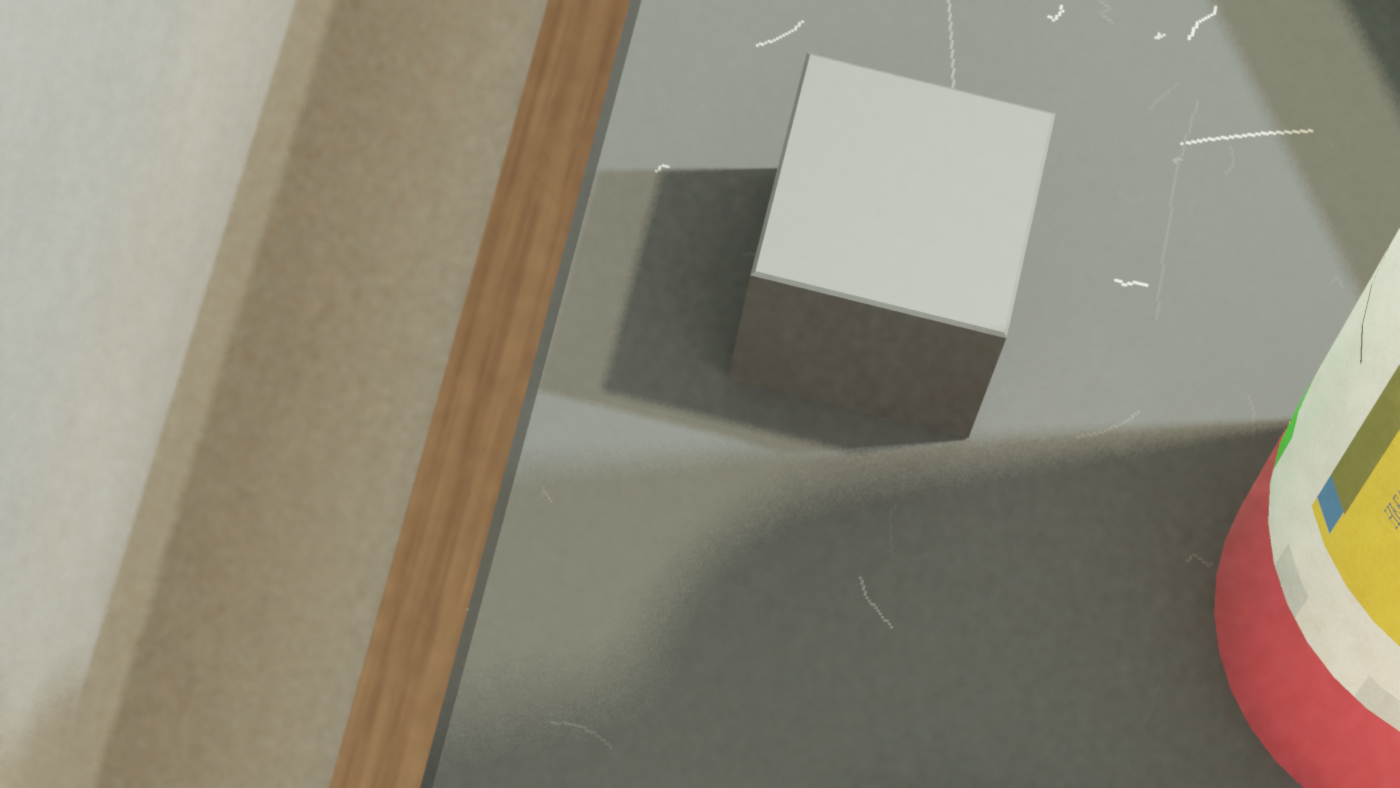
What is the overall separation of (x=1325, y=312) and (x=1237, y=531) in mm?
52

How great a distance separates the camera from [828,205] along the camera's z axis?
580 mm

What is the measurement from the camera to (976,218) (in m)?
0.581

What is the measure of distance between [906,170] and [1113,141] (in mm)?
65

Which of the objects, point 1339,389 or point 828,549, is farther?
point 828,549

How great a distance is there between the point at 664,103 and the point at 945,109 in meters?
0.062

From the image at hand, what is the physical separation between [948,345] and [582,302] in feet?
0.223

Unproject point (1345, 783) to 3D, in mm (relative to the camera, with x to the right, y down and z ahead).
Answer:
(101, 61, 579)

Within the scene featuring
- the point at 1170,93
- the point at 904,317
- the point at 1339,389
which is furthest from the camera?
the point at 1170,93

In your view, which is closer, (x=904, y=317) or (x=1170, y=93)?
(x=904, y=317)

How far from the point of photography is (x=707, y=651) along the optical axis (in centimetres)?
59.2

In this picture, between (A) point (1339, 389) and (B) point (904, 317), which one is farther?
(B) point (904, 317)

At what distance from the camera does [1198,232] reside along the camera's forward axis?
62.9cm

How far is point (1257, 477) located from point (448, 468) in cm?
69.7

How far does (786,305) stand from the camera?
0.581 meters

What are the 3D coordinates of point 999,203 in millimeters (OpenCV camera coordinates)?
(47, -30, 582)

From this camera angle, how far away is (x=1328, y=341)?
0.623 m

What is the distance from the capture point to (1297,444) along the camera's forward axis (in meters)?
0.550

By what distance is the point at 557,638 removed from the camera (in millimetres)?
591

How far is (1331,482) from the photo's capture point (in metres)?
0.530

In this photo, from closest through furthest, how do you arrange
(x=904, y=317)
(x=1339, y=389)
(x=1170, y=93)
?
1. (x=1339, y=389)
2. (x=904, y=317)
3. (x=1170, y=93)

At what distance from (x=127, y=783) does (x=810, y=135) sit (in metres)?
0.259

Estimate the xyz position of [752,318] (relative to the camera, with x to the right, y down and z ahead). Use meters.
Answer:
(0.008, -0.012, 0.588)
